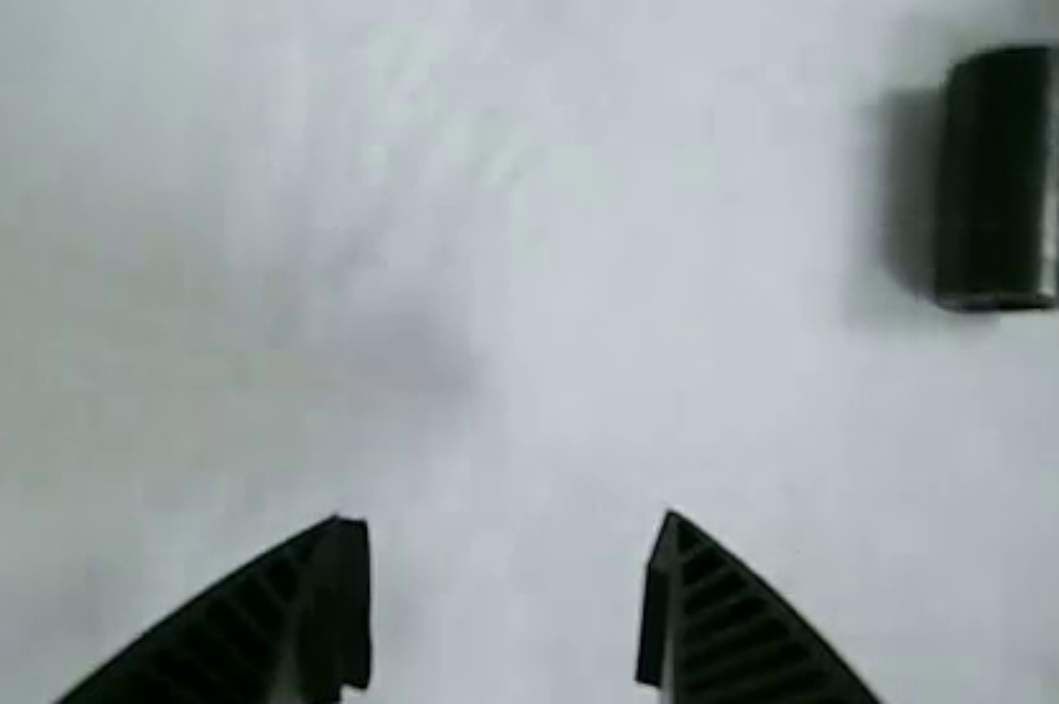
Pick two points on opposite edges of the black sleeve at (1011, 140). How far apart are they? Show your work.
Real size ~ 3.7 cm
Edges: (1003, 311), (1017, 44)
Size in the image = sqrt((1017 - 1003)**2 + (311 - 44)**2) = 267 px
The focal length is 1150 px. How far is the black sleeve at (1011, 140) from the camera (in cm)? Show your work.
Distance from the camera = focal length * real size / size in the image = 1150 * 3.7 / 267 = 15.9 cm
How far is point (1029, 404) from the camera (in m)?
0.175
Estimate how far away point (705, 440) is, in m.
0.170
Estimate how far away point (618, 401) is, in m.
0.170
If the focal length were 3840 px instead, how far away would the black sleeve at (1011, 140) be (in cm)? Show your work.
Distance from the camera = focal length * real size / size in the image = 3840 * 3.7 / 267 = 53.2 cm
